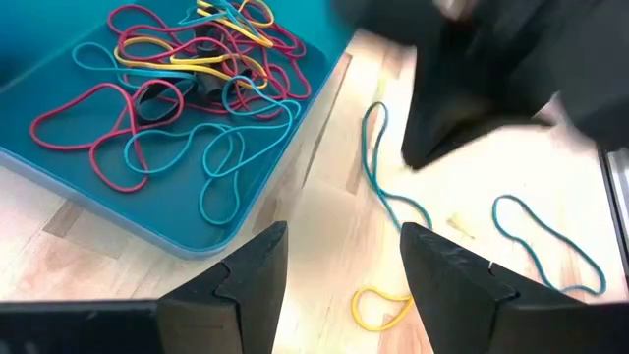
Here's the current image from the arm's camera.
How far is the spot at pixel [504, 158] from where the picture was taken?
35 centimeters.
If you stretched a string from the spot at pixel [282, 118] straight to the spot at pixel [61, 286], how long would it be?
18 centimeters.
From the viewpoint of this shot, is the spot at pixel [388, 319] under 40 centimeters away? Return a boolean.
True
